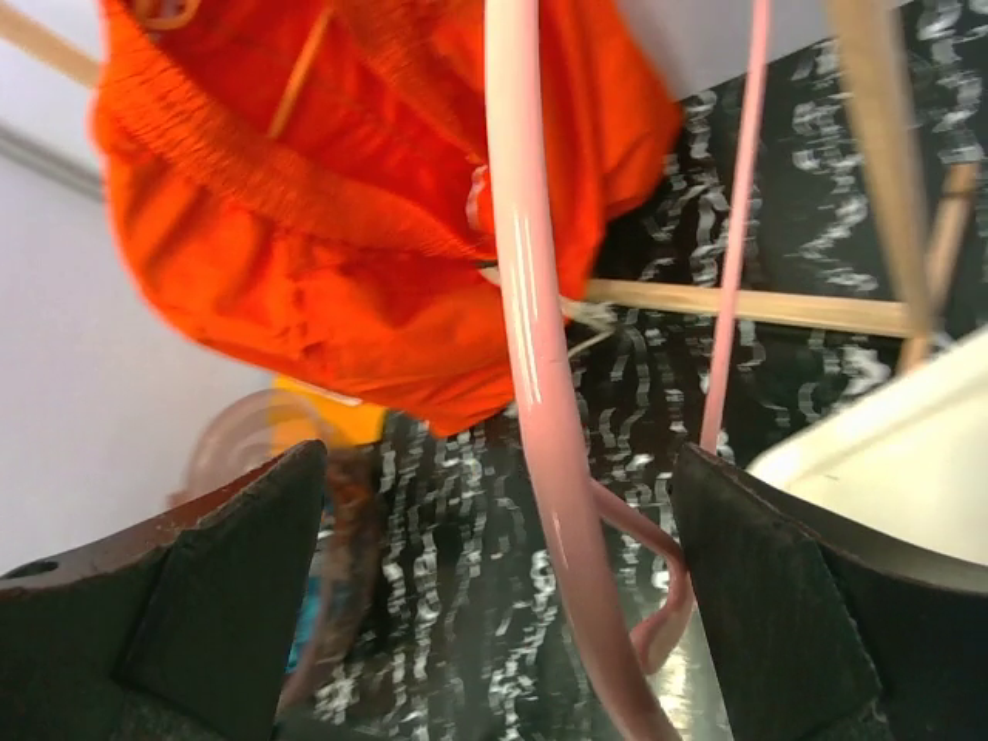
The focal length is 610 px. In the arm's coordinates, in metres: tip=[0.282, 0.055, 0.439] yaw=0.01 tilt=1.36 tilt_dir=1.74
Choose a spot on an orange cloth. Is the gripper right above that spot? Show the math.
Orange cloth: pixel (314, 253)
Spot straight below the gripper: (834, 587)
Gap right in the picture ≈ -0.221 m
Gap up in the picture ≈ 0.209 m
Picture right, in the arm's axes = (cos(yaw), sin(yaw)) = (cos(0.01), sin(0.01)) = (1.000, 0.010)
Picture up, in the arm's axes = (-sin(yaw), cos(yaw)) = (-0.010, 1.000)
Move = gap right * picture right + gap up * picture up = -0.221 * (1.000, 0.010) + 0.209 * (-0.010, 1.000) = (-0.223, 0.207) m
New position = tip + move = (0.282, 0.055) + (-0.223, 0.207) = (0.059, 0.262) m
Length of the move = sqrt((-0.223)^2 + 0.207^2) = 0.304 m
Lined up (within 0.02 m)? 0.304 >= 0.02, so no
